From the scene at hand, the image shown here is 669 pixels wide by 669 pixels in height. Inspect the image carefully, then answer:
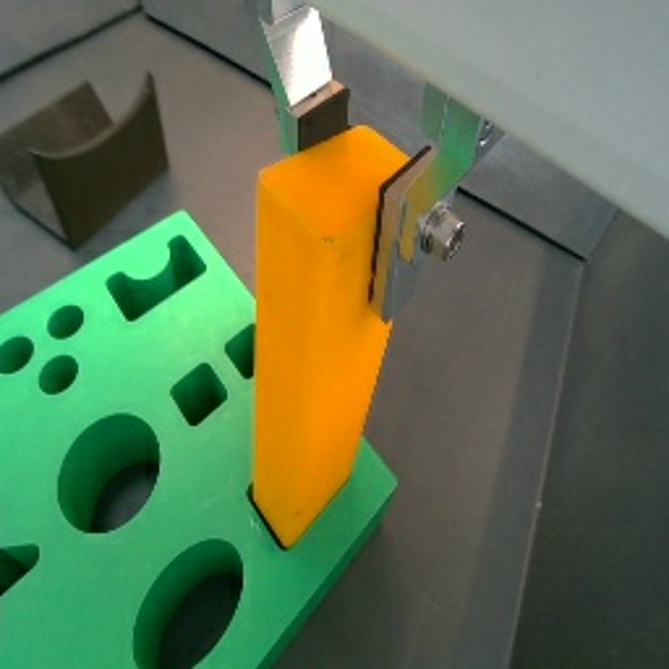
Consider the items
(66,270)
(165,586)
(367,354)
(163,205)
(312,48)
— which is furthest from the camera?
(163,205)

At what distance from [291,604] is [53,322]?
8.08 inches

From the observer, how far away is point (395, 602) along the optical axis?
9.88 inches

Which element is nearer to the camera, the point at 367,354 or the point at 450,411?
the point at 367,354

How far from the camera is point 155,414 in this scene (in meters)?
0.241

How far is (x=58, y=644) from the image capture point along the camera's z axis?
7.23 inches

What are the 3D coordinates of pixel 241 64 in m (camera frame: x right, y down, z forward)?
(-0.109, -0.264, 0.523)

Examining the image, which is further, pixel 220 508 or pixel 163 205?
pixel 163 205

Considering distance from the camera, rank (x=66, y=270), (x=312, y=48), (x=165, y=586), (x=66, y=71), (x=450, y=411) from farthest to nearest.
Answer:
(x=66, y=71) > (x=66, y=270) > (x=450, y=411) > (x=165, y=586) > (x=312, y=48)

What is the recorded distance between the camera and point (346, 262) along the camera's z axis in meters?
0.118

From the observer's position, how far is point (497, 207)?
43.8 cm

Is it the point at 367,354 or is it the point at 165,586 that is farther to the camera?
the point at 165,586

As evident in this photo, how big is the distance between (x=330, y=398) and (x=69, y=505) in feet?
0.555

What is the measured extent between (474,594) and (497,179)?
0.319m

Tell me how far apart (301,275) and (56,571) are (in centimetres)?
17.7

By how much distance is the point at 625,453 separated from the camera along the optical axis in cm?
24.2

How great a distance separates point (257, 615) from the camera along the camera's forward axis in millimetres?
198

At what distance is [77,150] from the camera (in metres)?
0.330

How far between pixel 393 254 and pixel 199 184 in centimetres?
34.6

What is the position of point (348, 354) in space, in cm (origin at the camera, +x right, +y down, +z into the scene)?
(0.8, 0.5, 15.0)

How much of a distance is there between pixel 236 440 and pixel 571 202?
14.96 inches

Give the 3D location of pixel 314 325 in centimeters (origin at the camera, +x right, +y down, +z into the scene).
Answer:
(-0.4, -0.3, 12.7)

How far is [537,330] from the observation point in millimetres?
366
